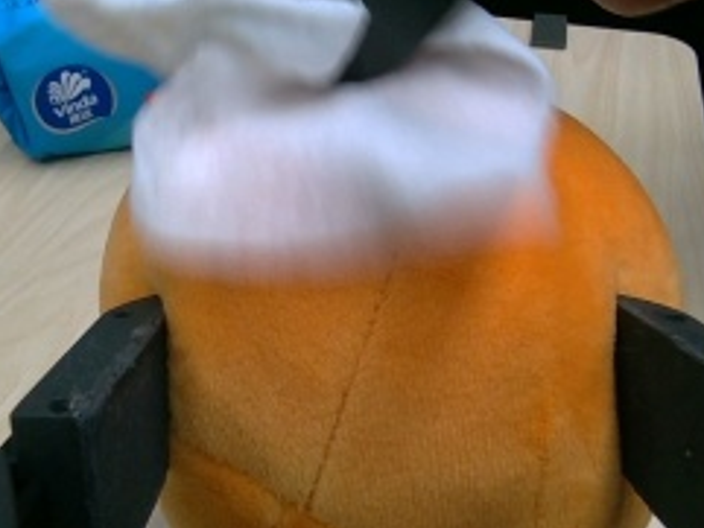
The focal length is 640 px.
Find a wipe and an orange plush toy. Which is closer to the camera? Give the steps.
Wipe: at (62, 94), depth ≈ 27.8 cm
Orange plush toy: at (398, 503), depth ≈ 8.0 cm
Depths: 8.0 < 27.8
Closer to the camera: orange plush toy
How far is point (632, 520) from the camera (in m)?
0.091
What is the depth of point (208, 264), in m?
0.082
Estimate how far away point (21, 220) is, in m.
0.274
